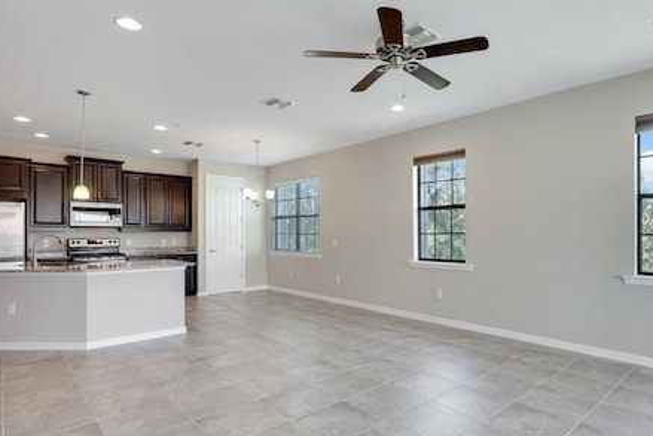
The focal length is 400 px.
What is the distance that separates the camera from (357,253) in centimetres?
676

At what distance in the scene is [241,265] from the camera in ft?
29.4

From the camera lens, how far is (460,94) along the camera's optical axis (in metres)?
4.28

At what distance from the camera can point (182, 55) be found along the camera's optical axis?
11.9 ft

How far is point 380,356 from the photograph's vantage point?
403 centimetres

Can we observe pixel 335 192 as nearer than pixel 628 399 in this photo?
No

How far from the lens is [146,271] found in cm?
515

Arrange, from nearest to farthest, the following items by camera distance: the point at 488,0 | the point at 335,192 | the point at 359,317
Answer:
the point at 488,0, the point at 359,317, the point at 335,192

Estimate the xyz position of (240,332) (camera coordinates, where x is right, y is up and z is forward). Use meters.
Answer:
(-1.05, -1.45, 5.25)

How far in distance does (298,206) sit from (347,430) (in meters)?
6.29

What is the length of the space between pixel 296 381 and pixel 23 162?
19.8 feet

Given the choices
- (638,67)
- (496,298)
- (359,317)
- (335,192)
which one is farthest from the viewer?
(335,192)

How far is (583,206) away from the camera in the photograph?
3.83 m

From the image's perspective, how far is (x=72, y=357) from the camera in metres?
4.43

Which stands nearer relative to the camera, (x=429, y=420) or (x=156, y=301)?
(x=429, y=420)

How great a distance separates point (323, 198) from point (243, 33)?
4.56 meters

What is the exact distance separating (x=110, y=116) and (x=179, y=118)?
0.83 meters

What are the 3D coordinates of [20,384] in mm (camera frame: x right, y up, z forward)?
(-2503, -1397, 3707)

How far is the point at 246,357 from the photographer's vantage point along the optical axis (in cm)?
419

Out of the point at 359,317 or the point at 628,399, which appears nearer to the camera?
the point at 628,399

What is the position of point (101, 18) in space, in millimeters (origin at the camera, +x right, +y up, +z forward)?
(-1518, 1372, 3103)

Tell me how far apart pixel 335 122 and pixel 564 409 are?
4245mm

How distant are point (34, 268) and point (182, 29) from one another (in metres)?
3.41
